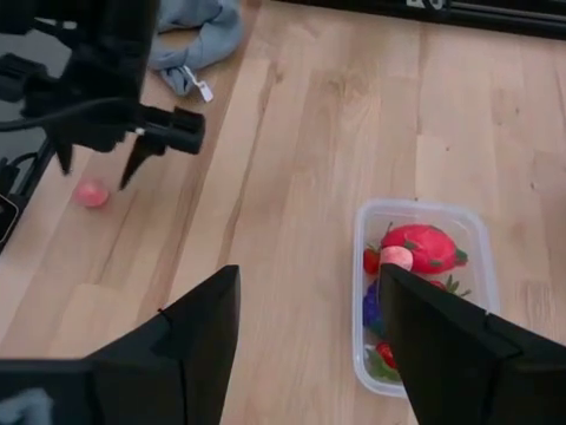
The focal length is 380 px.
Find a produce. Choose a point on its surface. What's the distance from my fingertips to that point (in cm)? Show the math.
Where the fingertips would meet: pixel (308, 280), depth ~ 10.9 cm
Produce: pixel (430, 246), depth ~ 34.7 cm
Ahead = object depth - fingertip depth = 34.7 - 10.9 = 23.8 cm
Right of the fingertips ~ 13.4 cm
Down from the fingertips ~ 0.9 cm
Straight-line distance = sqrt(ahead**2 + right**2 + down**2) = sqrt(23.8**2 + 13.4**2 + 0.9**2) = 27.3 cm
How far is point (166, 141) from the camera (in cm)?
34.0
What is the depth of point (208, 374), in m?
0.073
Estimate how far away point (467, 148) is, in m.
0.455
